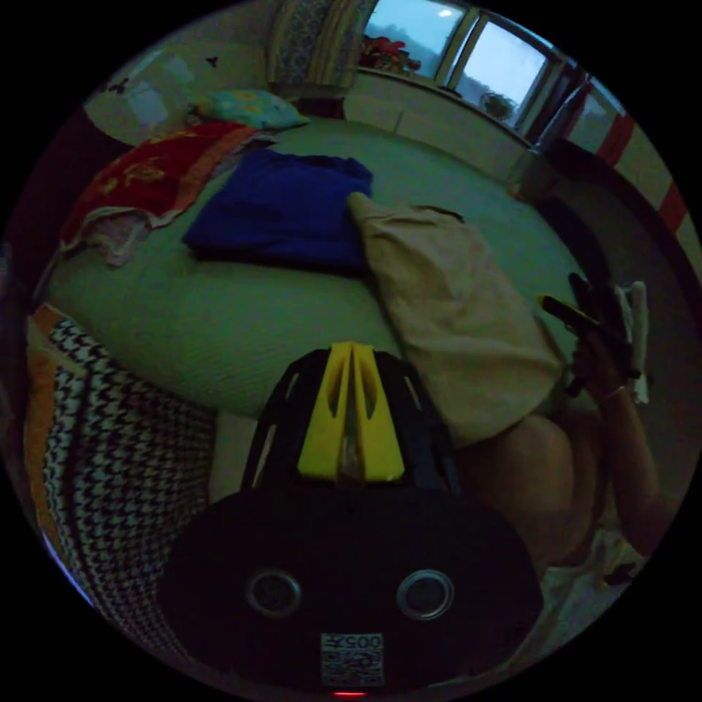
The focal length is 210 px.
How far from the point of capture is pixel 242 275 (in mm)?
252

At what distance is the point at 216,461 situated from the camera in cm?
61.0

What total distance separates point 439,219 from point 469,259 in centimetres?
10.2

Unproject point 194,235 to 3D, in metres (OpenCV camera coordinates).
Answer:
(-0.229, -0.175, 0.207)

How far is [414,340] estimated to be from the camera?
26.0 cm

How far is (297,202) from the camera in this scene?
10.81 inches

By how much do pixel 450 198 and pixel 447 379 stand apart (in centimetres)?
54.3

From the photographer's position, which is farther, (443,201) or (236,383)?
(443,201)

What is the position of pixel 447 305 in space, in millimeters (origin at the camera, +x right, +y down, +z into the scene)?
(133, -76, 273)

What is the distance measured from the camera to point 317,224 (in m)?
0.273

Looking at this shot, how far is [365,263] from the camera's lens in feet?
0.910

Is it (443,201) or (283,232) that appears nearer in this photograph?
(283,232)

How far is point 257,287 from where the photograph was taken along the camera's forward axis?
0.830 feet

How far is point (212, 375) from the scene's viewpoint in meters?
0.227

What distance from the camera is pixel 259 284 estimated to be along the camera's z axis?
25.4cm

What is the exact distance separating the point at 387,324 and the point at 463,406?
0.153 meters

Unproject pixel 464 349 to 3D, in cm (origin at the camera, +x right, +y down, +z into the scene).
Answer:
(15.2, -1.3, 26.2)

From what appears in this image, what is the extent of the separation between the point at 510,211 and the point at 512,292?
0.716 meters

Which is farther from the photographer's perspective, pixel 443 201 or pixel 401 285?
pixel 443 201

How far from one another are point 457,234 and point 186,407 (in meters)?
0.757

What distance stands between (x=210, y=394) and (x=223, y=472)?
60.2 centimetres
